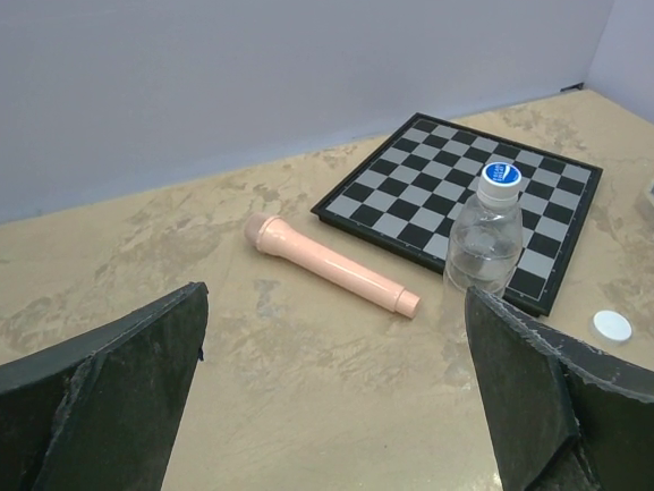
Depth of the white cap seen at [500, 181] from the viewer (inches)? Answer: 13.0 in
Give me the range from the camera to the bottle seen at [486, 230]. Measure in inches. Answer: 14.0 in
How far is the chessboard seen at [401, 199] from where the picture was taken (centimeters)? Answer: 60.8 cm
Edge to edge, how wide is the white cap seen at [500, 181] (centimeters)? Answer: 2.9 cm
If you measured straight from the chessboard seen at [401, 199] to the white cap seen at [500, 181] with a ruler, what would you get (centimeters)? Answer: 28.2 cm
